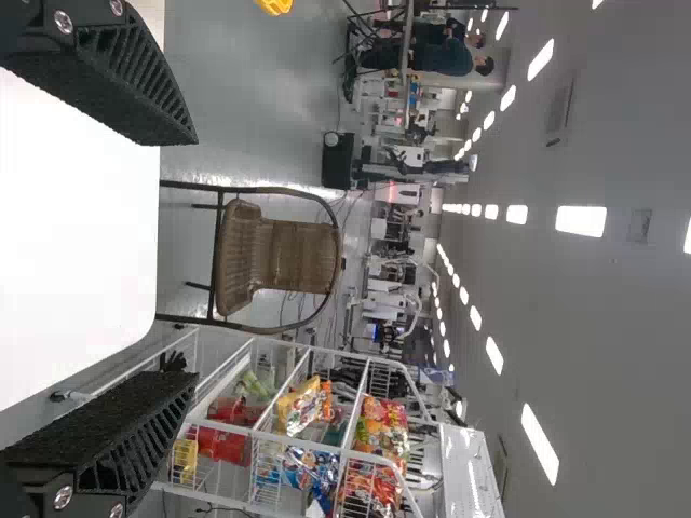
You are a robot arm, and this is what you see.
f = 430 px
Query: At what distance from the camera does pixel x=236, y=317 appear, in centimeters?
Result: 280.9 cm
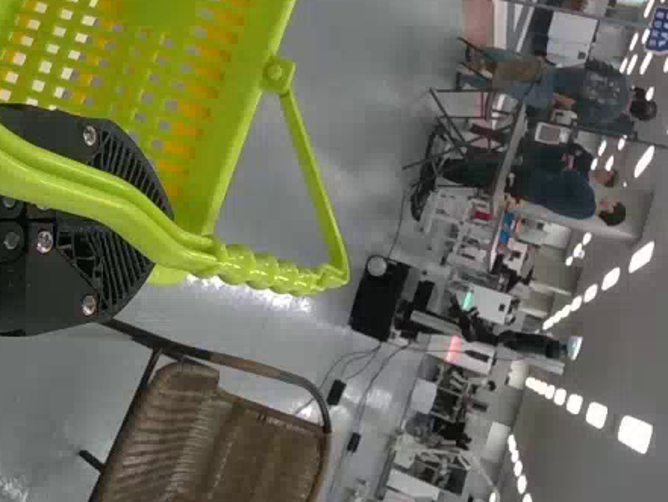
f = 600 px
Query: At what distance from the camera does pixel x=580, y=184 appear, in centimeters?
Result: 551.6 cm
